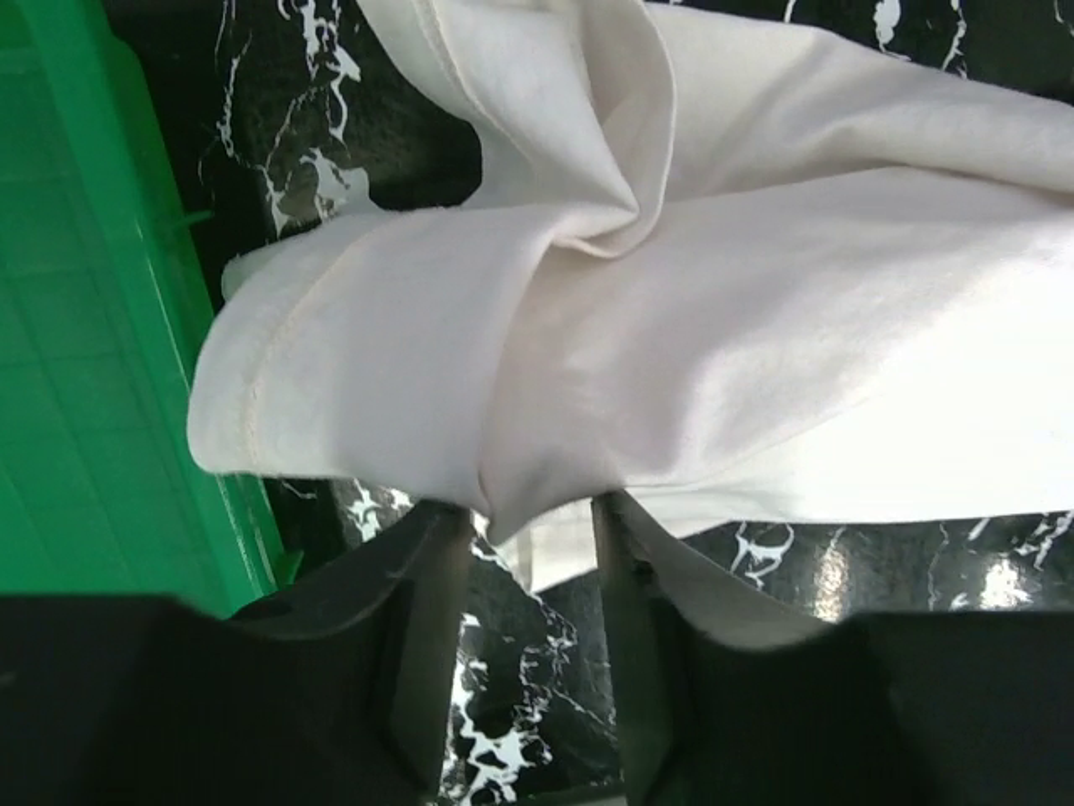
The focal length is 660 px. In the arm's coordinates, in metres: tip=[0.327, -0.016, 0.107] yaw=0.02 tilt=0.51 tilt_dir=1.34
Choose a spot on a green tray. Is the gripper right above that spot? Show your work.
Green tray: pixel (109, 511)
Going straight down, the gripper lands at: (531, 494)
Offset right in the picture: about -0.144 m
Offset up in the picture: about -0.051 m
Picture right, in the arm's axes = (cos(yaw), sin(yaw)) = (cos(0.02), sin(0.02)) = (1.000, 0.020)
Picture up, in the arm's axes = (-sin(yaw), cos(yaw)) = (-0.020, 1.000)
Move = offset right * picture right + offset up * picture up = -0.144 * (1.000, 0.020) + (-0.051) * (-0.020, 1.000) = (-0.143, -0.054) m
New position = tip + move = (0.327, -0.016) + (-0.143, -0.054) = (0.184, -0.070) m
Distance to move = sqrt((-0.143)^2 + (-0.054)^2) = 0.153 m
Lined up (within 0.02 m)? 0.153 >= 0.02, so no
